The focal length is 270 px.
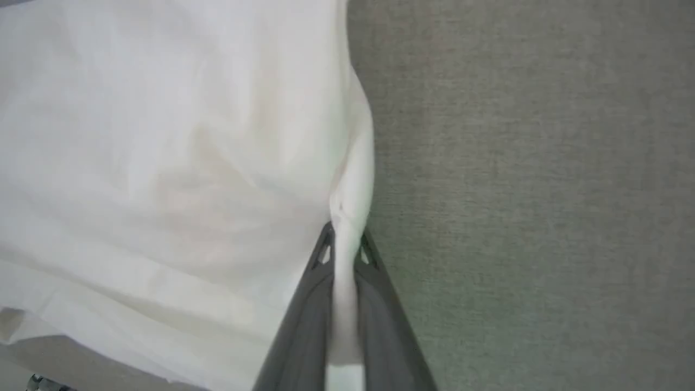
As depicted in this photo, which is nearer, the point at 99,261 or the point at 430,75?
the point at 430,75

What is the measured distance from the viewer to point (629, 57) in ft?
0.359

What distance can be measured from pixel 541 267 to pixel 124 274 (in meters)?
0.206

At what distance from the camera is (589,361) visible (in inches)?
4.21

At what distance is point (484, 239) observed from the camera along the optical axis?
4.50 inches

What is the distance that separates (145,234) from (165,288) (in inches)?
1.20

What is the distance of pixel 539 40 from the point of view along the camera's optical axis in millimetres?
116

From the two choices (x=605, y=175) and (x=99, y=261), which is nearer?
(x=605, y=175)

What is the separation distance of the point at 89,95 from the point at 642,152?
26.4cm

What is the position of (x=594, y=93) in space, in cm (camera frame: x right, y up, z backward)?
(10.7, 4.4, -11.0)

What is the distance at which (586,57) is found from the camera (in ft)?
0.368

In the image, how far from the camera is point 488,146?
0.114 m

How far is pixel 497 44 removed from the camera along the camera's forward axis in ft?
0.388

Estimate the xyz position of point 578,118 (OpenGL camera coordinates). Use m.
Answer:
(0.099, 0.033, -0.110)

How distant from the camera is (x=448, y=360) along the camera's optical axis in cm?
11.8

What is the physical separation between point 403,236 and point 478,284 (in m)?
0.038

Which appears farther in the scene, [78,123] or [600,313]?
[78,123]

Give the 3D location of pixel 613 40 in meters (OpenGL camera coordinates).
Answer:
(0.120, 0.070, -0.111)

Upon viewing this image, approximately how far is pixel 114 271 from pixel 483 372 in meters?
0.193

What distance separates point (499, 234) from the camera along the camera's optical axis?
0.371ft

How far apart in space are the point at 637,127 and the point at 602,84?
0.91 inches
